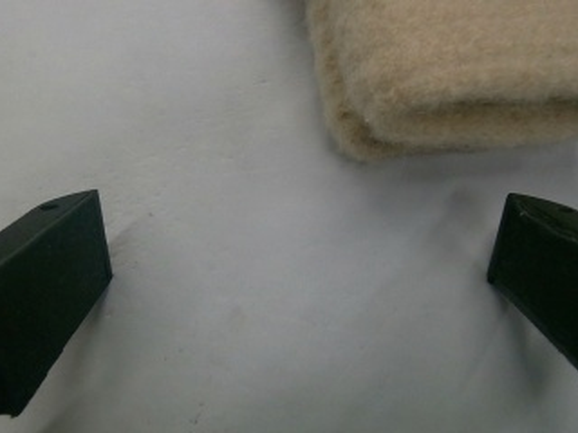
Work out how far the folded cuff at (477, 73) is from the camera's viewpoint.
[A] 7.6 centimetres
[B] 16.6 centimetres
-> [A] 7.6 centimetres
How far is pixel (154, 119) away from the folded cuff at (477, 73)?
[A] 2.1 centimetres
[B] 4.2 centimetres
[C] 8.5 centimetres
[D] 17.0 centimetres
-> [C] 8.5 centimetres
How far away from the viewer does pixel (349, 235) sit?
[A] 10.3 centimetres
[B] 20.0 centimetres
-> [A] 10.3 centimetres
Between pixel (154, 119) and pixel (463, 98), which is further from where the shot was taken?
[A] pixel (463, 98)
[B] pixel (154, 119)
-> [B] pixel (154, 119)
How far off is pixel (385, 237) from whoever took this picture?
[A] 17.9 centimetres
[B] 31.2 centimetres
[C] 5.9 centimetres
[D] 10.3 centimetres
-> [D] 10.3 centimetres
how far pixel (111, 298) from pixel (403, 365)
[A] 2.6 centimetres
[B] 7.0 centimetres
[C] 4.3 centimetres
-> [B] 7.0 centimetres
distance camera pixel (111, 298)
[A] 19.9 centimetres
[B] 43.3 centimetres
[C] 9.1 centimetres
[D] 94.6 centimetres
-> [C] 9.1 centimetres
Distance of pixel (403, 365) from camera < 3.7 centimetres?
[A] Yes
[B] No
-> [B] No
